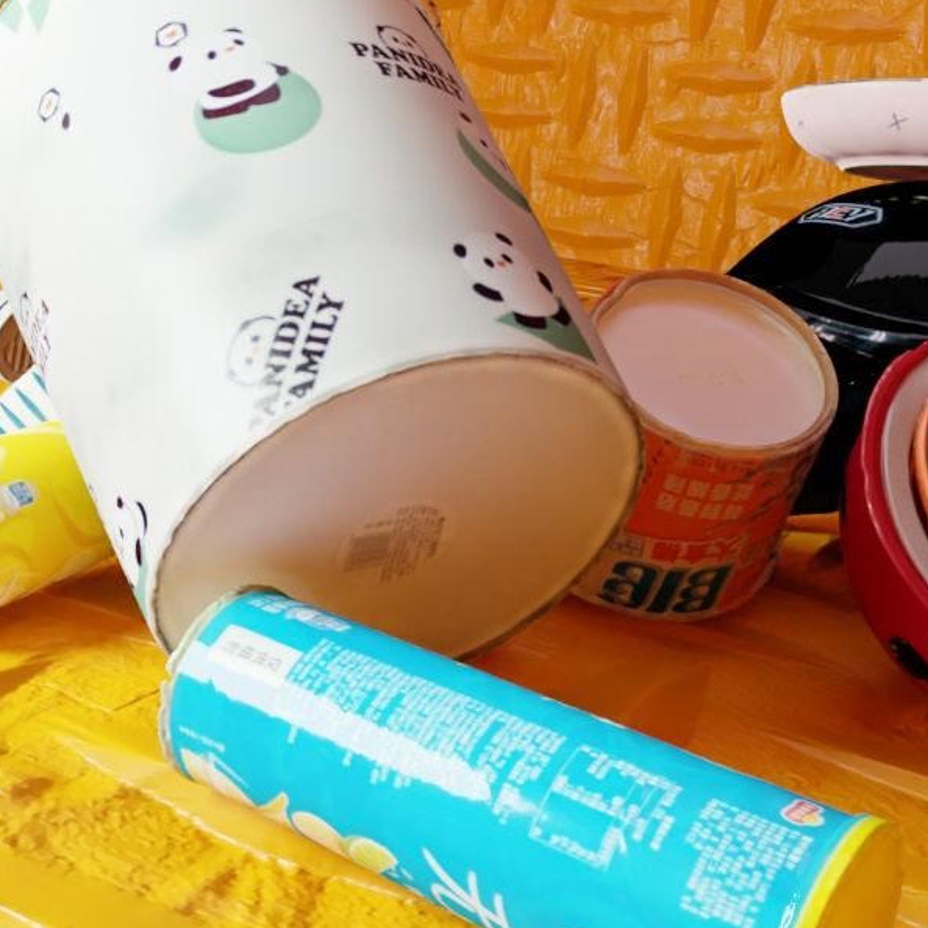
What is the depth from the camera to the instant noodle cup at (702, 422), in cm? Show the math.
Edges: (691, 268), (691, 621)
Actual span across the view ≈ 17.1 cm
Span in the image = 621 - 268 = 353 px
Focal length ≈ 1430 px
Depth = focal length * actual span / span in the image = 1430 * 17.1 / 353 = 69.3 cm
